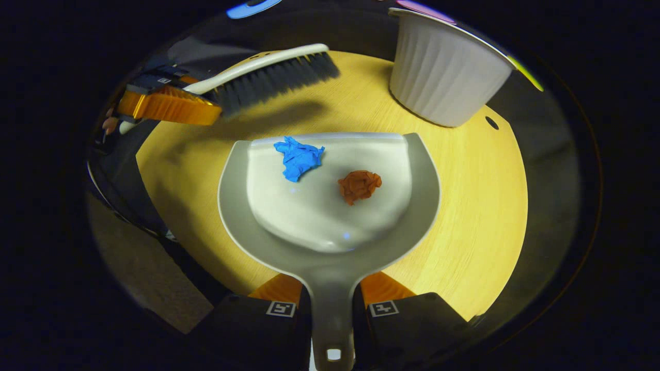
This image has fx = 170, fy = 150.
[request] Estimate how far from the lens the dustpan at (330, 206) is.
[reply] ~0.166 m.
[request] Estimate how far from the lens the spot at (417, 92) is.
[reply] ~0.201 m.
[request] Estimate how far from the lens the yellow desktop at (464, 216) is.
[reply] ~0.186 m.
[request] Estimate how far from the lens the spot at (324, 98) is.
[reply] ~0.270 m.
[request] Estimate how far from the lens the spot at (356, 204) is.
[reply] ~0.164 m.
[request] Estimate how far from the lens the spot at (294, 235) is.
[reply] ~0.156 m.
